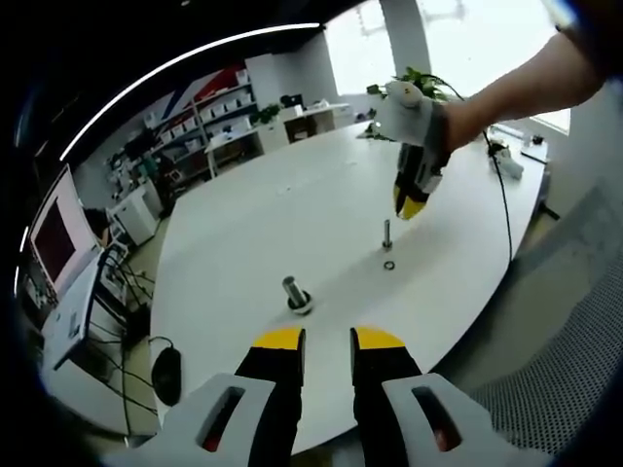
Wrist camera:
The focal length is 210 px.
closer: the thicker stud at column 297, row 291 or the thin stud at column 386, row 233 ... thicker stud
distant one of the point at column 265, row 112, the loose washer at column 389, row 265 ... point at column 265, row 112
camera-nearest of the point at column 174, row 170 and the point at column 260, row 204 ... point at column 260, row 204
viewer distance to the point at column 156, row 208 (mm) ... 2778
